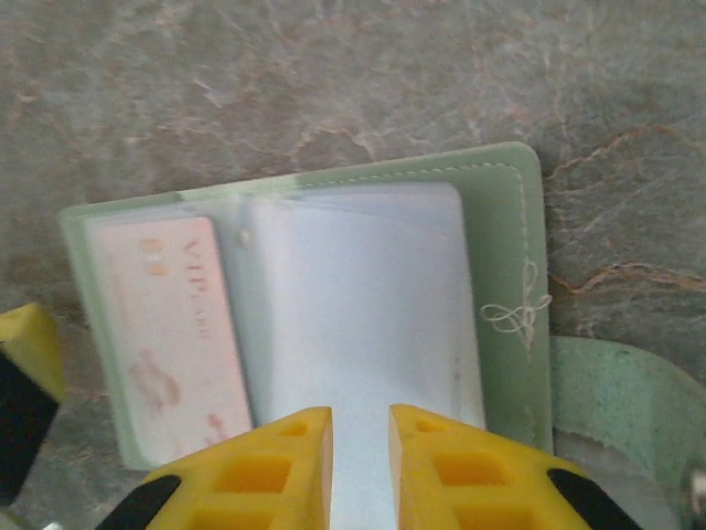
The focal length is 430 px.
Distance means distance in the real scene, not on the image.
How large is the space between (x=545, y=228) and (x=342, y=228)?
0.043 meters

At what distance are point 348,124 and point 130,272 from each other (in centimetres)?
8.6

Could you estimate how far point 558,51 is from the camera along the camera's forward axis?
0.081 m

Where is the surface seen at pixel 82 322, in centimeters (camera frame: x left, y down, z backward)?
(11.6, 2.6, -18.0)

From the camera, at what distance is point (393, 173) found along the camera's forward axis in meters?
0.102

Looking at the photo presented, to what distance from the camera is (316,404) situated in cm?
11.2

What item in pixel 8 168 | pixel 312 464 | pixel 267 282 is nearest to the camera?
pixel 312 464

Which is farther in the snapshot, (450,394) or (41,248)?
(41,248)

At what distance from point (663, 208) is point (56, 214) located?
200 mm

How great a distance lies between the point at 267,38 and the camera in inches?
4.33

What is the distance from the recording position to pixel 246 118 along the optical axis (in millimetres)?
118

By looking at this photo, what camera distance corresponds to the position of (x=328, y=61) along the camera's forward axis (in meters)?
0.103

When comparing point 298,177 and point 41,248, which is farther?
point 41,248

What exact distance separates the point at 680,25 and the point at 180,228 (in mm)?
121

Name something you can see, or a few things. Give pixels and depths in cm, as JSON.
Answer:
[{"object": "card holder", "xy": [502, 237], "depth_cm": 8.8}, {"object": "pale inner leaf", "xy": [353, 287], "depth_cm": 9.9}, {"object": "pinkish credit card", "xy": [166, 331], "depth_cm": 13.5}]

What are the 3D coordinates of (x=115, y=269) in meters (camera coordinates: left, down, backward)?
(0.080, 0.003, -0.142)

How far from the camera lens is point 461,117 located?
92mm

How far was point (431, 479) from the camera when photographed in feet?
0.204
